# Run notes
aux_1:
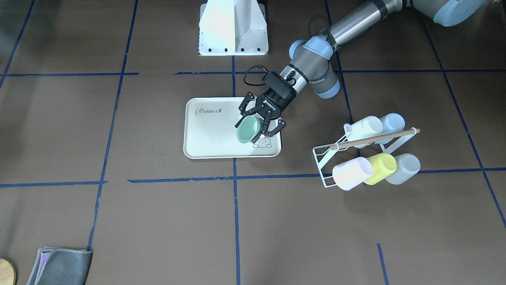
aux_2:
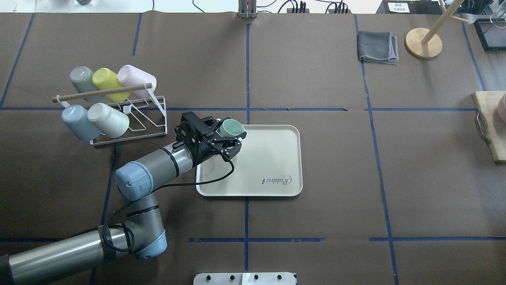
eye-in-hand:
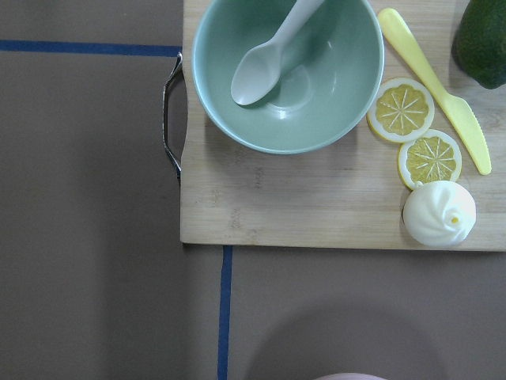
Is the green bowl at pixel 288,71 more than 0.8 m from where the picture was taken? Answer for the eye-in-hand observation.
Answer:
No.
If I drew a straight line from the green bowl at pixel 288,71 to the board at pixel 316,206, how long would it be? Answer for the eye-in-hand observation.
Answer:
0.12 m.
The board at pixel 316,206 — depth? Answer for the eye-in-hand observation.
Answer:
0.34 m.
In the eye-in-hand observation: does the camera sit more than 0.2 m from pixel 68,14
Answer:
Yes.
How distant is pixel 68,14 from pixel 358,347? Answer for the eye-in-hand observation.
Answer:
0.42 m.
